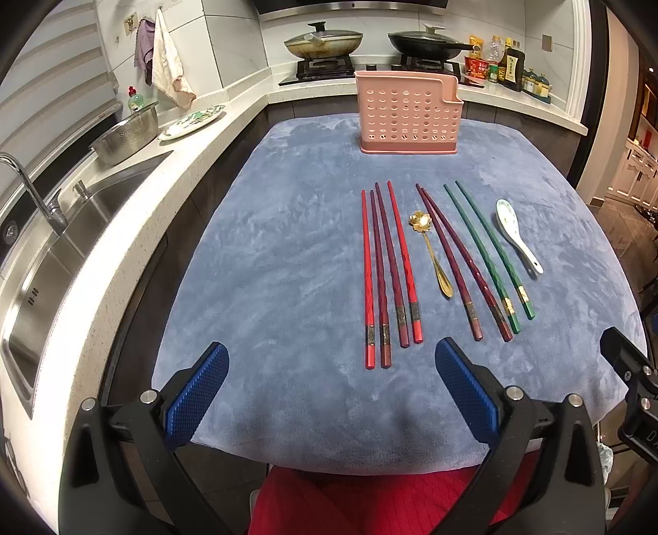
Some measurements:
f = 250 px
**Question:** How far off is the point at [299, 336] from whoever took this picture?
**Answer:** 23.0 centimeters

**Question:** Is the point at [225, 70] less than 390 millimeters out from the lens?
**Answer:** no

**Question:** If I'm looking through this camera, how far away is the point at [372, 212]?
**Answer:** 31.7 centimeters

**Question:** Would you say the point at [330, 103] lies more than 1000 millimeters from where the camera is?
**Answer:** no

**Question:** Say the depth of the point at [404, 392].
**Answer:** 18.7 centimeters

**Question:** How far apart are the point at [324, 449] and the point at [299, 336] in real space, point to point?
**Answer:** 10.7 centimeters

